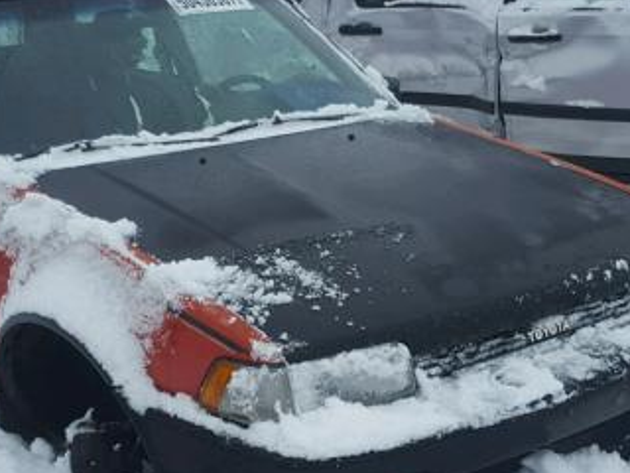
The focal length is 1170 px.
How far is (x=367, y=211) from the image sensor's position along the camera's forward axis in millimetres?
3361

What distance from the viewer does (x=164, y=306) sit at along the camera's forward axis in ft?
9.43

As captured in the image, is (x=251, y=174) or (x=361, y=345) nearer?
(x=361, y=345)

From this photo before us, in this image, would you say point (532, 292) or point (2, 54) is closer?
point (532, 292)

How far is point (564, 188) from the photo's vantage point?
3759mm

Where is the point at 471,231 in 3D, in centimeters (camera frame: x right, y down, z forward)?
(44, -1, 329)

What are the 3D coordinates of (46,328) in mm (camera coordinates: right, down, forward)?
(-742, 252, 3180)

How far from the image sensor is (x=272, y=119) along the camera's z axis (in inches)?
159

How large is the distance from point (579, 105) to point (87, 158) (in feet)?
11.0

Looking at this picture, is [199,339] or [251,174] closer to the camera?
[199,339]

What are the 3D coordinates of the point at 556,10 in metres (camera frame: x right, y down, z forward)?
(1.26, -1.17, 6.23)

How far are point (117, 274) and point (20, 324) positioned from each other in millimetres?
439

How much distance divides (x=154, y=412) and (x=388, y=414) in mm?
580

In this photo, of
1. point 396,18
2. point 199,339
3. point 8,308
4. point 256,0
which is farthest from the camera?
point 396,18

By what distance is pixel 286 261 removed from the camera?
3.02 meters

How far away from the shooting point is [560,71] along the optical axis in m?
6.22

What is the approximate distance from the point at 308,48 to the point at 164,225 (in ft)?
5.16

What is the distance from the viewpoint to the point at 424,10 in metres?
6.67

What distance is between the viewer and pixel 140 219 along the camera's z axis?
3182mm

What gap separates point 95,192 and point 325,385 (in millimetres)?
1002

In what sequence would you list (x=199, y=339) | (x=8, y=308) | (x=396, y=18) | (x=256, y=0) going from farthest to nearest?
(x=396, y=18) > (x=256, y=0) > (x=8, y=308) > (x=199, y=339)

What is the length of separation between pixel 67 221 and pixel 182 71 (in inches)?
41.1

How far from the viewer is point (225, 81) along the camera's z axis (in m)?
4.14
